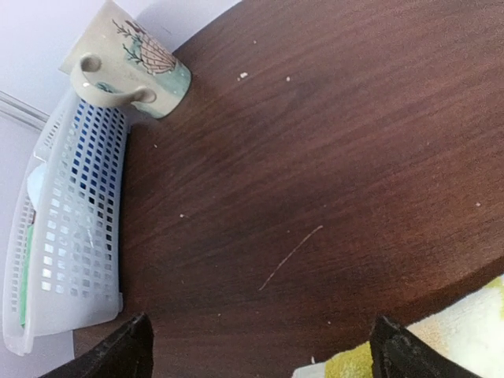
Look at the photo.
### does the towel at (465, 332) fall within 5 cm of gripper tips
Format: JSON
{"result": false}

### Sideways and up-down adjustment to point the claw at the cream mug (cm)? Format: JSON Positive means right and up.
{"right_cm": -14.2, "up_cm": 11.7}

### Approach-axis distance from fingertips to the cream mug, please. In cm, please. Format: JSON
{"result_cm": 18.0}

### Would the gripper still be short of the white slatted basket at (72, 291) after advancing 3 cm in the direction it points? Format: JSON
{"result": true}

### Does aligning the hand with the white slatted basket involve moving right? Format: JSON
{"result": false}

